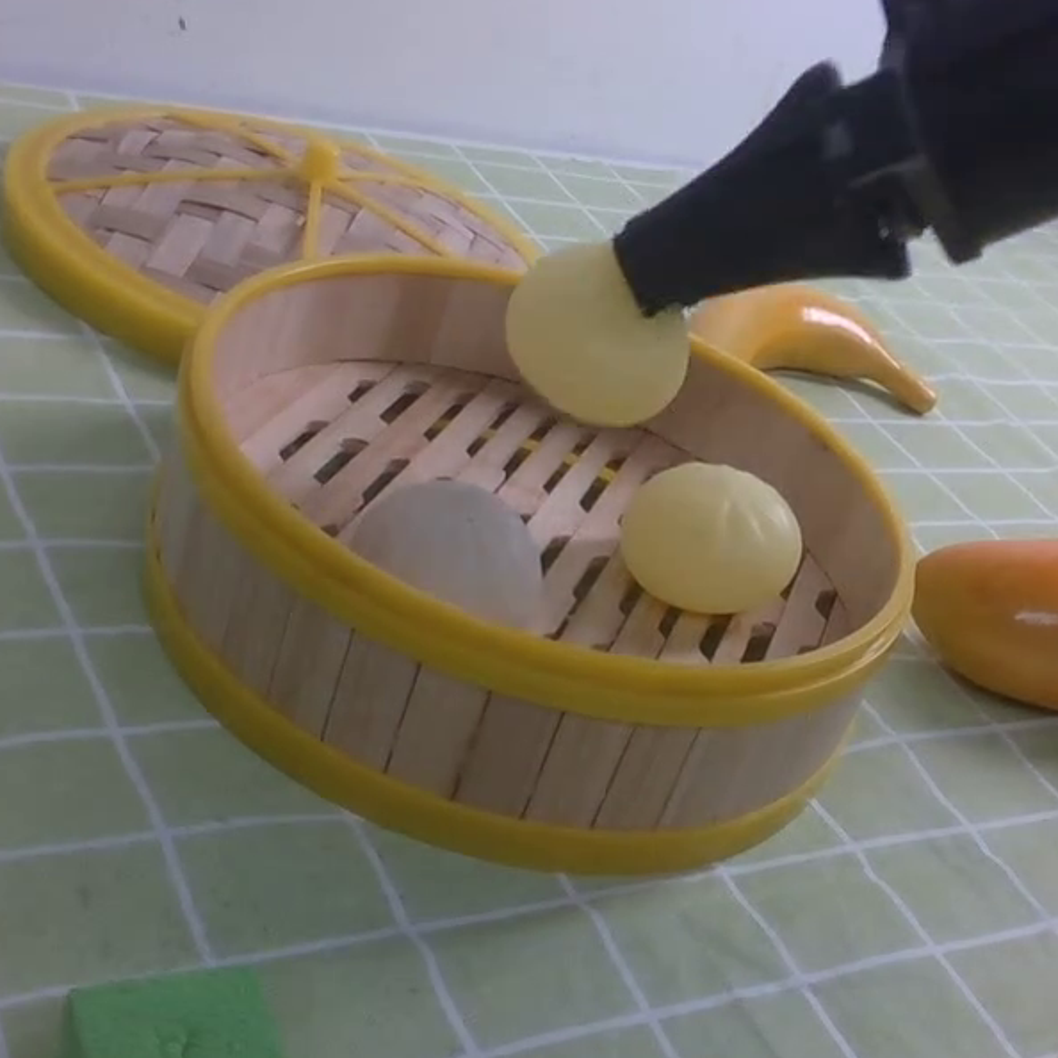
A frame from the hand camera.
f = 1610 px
Which half of the frame is the worse place to drop a tool that must not touch the yellow bun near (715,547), right or left?
Right
Of right or left, which half of the picture lacks the yellow bun?
Left
